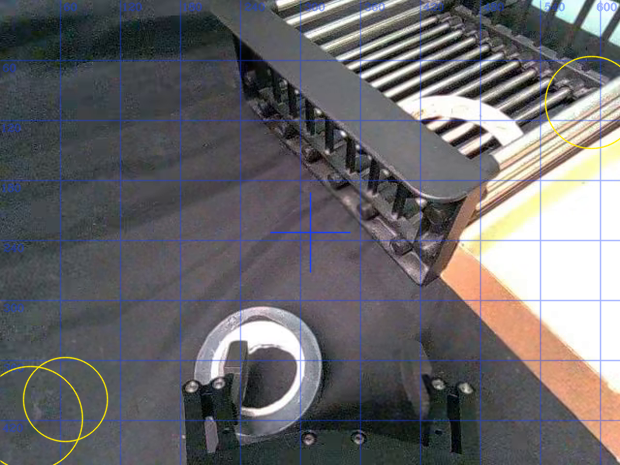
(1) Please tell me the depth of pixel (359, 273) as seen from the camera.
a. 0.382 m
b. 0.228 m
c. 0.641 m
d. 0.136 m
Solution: b
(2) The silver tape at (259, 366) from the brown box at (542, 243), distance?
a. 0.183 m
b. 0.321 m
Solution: a
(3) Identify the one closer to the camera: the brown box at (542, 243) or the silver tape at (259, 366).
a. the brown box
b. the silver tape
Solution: b
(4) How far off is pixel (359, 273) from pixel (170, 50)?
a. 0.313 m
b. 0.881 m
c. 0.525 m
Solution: a
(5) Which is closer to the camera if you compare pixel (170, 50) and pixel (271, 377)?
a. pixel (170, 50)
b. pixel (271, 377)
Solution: b
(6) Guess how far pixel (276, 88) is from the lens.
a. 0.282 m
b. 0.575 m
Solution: a
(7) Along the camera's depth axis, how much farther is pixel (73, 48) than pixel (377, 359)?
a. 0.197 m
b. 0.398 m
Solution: a
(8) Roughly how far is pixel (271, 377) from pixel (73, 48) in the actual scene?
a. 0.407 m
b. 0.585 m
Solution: a
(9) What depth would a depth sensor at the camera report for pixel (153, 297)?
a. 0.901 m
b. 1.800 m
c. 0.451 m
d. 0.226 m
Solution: d
